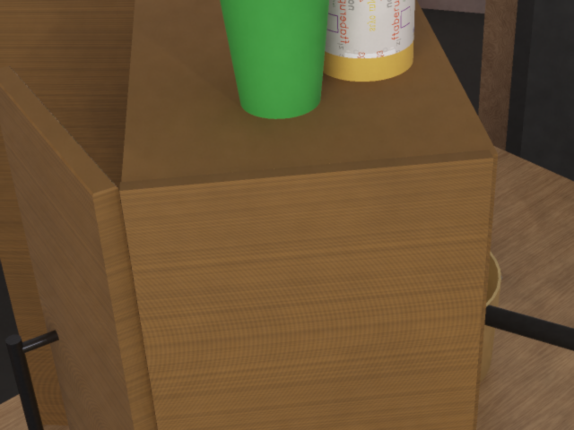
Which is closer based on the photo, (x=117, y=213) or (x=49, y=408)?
(x=117, y=213)

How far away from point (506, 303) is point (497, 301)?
159 mm

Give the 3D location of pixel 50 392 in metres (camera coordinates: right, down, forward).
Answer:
(-0.253, 0.190, 1.104)

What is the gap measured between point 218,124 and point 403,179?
0.112m

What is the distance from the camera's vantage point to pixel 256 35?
0.544 m

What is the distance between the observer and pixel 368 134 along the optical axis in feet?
1.825

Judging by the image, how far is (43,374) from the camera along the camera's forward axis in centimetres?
109.0

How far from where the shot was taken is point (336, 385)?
0.606 metres

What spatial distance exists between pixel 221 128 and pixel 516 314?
0.588 m

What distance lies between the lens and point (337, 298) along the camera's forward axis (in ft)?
1.872

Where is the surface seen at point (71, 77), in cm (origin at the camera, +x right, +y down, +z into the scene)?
(-18.5, -11.8, 88.7)

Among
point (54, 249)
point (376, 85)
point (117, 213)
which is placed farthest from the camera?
point (54, 249)

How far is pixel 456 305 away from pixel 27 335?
60.6 centimetres

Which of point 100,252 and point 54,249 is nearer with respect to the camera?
point 100,252

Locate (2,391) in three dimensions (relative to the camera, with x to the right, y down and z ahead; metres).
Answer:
(-0.574, 0.357, 2.079)

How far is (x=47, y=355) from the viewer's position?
1073 mm

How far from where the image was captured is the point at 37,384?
109.9 centimetres

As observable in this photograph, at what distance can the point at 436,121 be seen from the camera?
56.5 centimetres

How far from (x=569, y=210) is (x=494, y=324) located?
418mm

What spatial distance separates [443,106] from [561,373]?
2.209 feet

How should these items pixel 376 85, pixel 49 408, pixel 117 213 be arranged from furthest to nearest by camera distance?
pixel 49 408, pixel 376 85, pixel 117 213

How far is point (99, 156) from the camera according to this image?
929 millimetres

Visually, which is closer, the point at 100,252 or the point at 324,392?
the point at 100,252
